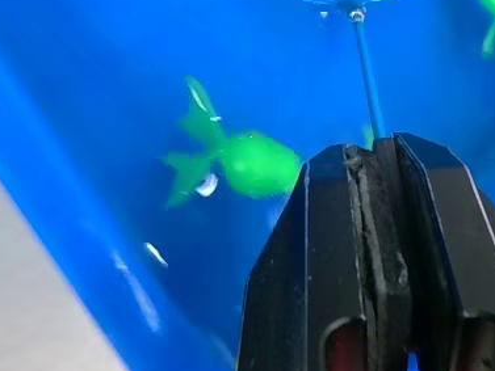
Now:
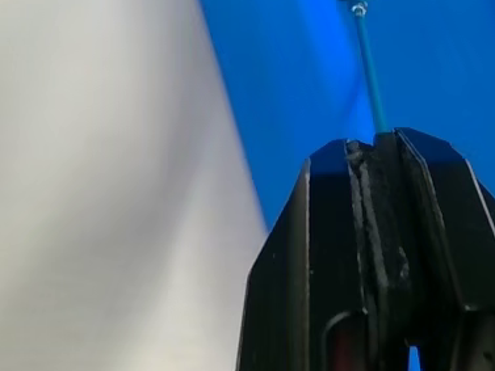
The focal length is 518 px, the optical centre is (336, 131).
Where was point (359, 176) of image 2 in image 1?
on the gripper
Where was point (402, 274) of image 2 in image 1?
on the gripper
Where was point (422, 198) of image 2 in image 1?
on the gripper
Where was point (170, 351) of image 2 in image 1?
[49, 330]
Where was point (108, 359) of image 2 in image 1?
out of view
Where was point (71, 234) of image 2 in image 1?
out of view
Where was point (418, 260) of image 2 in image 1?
on the gripper
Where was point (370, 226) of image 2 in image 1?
on the gripper
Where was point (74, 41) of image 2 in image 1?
out of view
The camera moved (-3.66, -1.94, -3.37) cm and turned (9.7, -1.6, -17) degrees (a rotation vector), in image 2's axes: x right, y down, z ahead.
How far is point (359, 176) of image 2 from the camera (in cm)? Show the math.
Match in image 1: it moves with the camera, so can't triangulate
Depth ≈ 7.7 cm
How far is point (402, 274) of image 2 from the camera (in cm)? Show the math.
Match in image 1: it moves with the camera, so can't triangulate
Depth ≈ 6.3 cm
